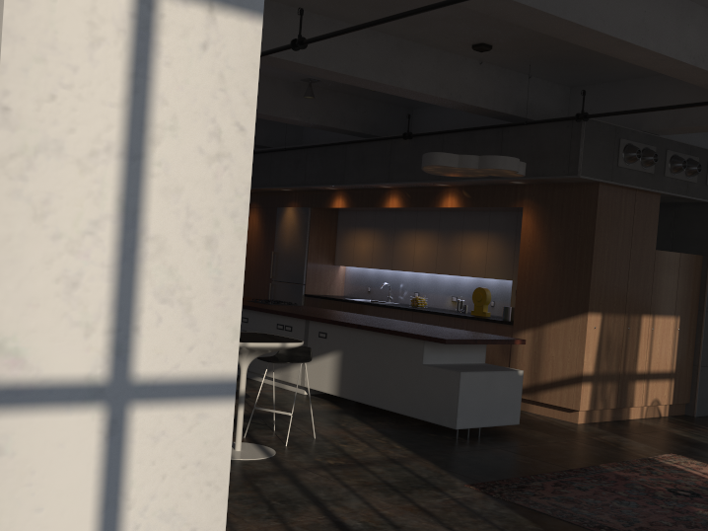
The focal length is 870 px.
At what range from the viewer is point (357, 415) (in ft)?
30.4

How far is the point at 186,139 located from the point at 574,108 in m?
9.99

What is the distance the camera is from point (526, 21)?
21.0 feet

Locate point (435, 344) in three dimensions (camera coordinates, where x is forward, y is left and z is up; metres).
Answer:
(8.80, -0.82, -0.80)

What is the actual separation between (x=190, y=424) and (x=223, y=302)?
0.66 ft

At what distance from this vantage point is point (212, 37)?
1.38 metres

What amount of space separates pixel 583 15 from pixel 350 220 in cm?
800

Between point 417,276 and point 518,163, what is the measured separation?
457cm

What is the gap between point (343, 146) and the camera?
12.7 m

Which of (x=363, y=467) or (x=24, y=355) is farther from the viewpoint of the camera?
(x=363, y=467)

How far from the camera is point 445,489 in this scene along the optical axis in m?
6.43

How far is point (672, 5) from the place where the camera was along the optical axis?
707 centimetres

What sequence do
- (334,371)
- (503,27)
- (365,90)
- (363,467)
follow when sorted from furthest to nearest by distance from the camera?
(365,90), (334,371), (503,27), (363,467)

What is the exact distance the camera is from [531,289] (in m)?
10.4

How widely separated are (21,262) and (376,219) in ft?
40.9

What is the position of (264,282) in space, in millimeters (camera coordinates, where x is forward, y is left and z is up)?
(15060, 1540, -300)

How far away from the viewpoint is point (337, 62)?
28.3 ft

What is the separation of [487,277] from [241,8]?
10.5m

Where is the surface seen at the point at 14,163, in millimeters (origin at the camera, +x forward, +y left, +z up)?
(1202, 466, 140)

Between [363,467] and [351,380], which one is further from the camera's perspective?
[351,380]

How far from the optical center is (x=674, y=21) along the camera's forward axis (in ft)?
23.3

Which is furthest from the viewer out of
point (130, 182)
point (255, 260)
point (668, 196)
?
point (255, 260)

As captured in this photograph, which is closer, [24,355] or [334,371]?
[24,355]
